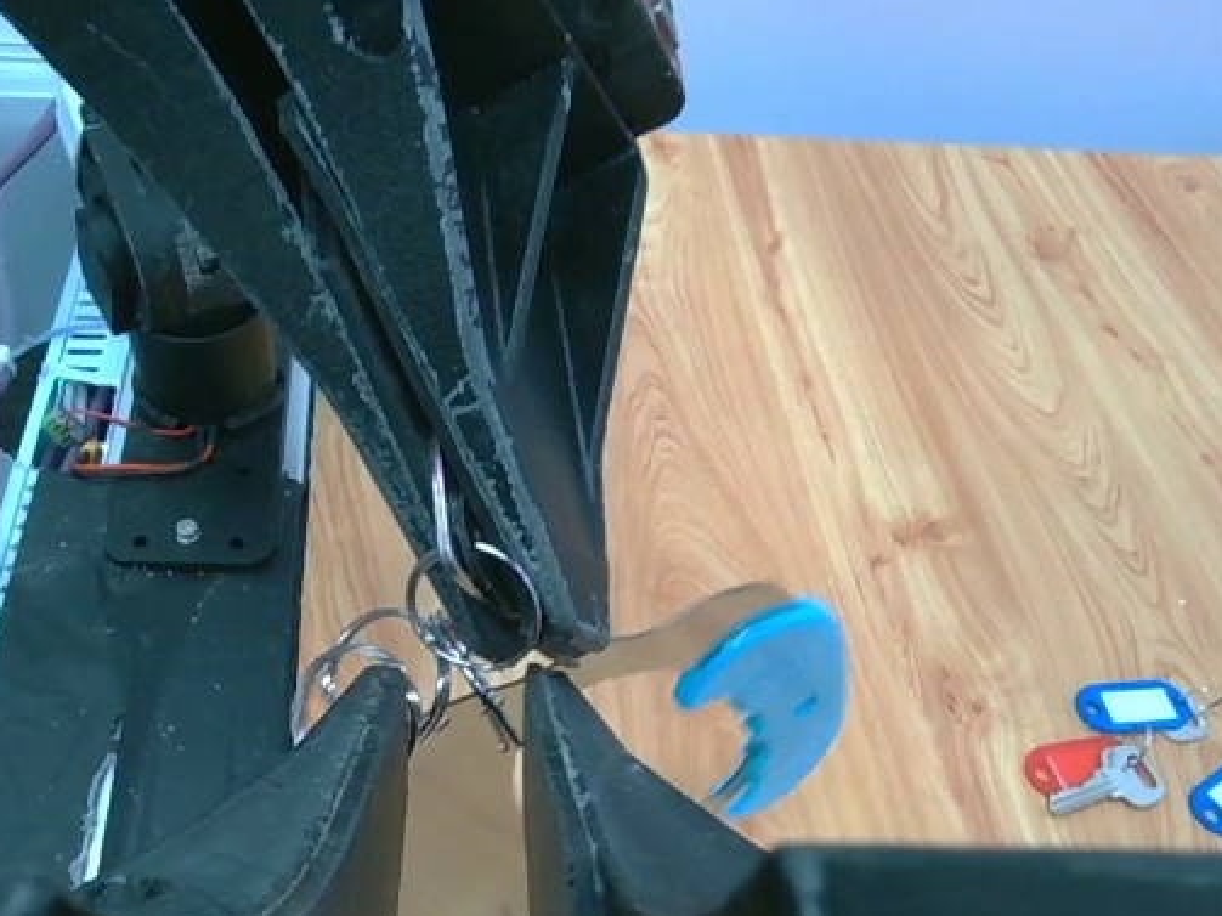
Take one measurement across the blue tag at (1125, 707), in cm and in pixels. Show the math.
Physical span ≈ 5.0 cm
Edges: (1077, 707), (1194, 707)
Apparent span = 1194 − 1077 = 117 px
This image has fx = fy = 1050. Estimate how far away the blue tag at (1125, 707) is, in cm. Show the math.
Depth = focal length × physical span / apparent span = 1050 × 5.0 / 117 = 44.9 cm
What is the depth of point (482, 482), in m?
0.13
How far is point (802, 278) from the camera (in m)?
0.58
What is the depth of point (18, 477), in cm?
46.1
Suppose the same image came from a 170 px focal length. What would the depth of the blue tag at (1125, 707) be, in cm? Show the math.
Depth = focal length × physical span / apparent span = 170 × 5.0 / 117 = 7.3 cm
